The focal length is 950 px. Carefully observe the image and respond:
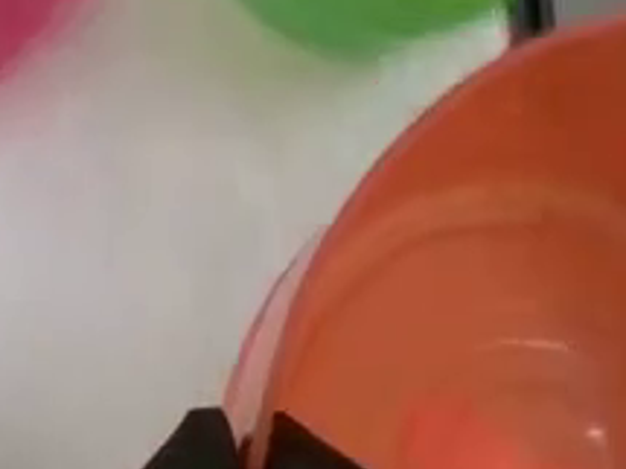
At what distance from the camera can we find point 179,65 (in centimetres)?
34.0

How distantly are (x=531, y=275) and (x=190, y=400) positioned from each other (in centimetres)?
18.7

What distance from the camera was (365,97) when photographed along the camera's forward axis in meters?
0.367

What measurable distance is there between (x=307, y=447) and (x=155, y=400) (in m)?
0.228

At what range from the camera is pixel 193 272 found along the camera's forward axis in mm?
327

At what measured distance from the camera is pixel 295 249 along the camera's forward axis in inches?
13.54

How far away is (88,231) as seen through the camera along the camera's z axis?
0.315 metres

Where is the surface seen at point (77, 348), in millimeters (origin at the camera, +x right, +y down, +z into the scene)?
(-79, 38, 306)

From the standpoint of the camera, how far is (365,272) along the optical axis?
142 millimetres

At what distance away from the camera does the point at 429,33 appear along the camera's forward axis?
0.353 m

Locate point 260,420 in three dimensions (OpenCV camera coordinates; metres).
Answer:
(-0.006, 0.020, 0.100)

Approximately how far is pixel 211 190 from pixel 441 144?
0.206 m

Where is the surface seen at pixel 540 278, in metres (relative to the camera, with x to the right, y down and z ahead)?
(0.035, 0.007, 0.156)

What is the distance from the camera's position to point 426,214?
14.5cm

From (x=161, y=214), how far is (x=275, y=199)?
43 millimetres

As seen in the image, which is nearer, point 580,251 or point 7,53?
point 580,251

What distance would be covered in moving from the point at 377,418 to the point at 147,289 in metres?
0.188

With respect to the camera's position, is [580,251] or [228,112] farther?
[228,112]

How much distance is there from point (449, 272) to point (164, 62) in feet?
0.700

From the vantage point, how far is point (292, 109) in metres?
0.354
